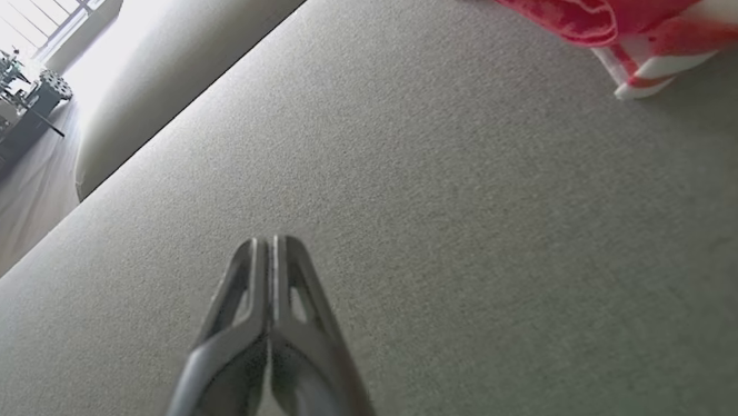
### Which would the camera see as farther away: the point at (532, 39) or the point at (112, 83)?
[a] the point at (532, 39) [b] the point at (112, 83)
b

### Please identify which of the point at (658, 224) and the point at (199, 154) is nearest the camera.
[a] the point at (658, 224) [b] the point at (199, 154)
a

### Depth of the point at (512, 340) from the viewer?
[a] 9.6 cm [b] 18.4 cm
b

